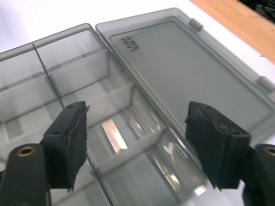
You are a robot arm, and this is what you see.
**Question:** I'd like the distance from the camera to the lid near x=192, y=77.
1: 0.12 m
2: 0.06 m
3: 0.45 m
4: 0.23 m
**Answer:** 4

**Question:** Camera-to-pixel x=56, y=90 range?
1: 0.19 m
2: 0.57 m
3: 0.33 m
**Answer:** 1

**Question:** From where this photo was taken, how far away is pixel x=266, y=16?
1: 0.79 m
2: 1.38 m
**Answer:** 2

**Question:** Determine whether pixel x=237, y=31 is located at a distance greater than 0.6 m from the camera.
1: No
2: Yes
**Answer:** 1

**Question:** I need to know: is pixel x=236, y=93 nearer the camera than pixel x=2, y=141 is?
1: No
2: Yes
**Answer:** 1

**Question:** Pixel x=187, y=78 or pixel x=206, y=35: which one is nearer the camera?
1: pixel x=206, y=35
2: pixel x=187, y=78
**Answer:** 2

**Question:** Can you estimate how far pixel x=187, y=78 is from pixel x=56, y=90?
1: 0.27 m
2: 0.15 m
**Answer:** 2

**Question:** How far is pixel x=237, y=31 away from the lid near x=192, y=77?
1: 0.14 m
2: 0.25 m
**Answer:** 1

